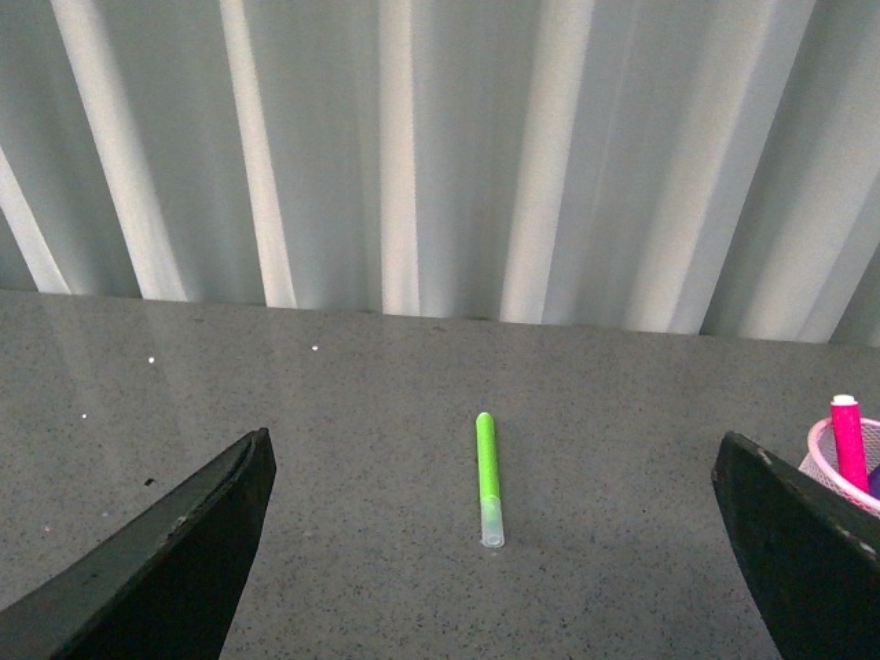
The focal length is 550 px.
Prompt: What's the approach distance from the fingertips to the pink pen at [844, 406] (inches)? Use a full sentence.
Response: Moving straight along its axis, the tool tip reaches the level of the pink pen at [844, 406] after 8.6 inches.

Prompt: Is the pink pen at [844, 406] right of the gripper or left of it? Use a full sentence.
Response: The pink pen at [844, 406] is positioned to the gripper's right.

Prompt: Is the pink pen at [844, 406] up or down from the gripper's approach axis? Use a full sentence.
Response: To aim directly at the pink pen at [844, 406], the end effector must shift, in its own frame, down.

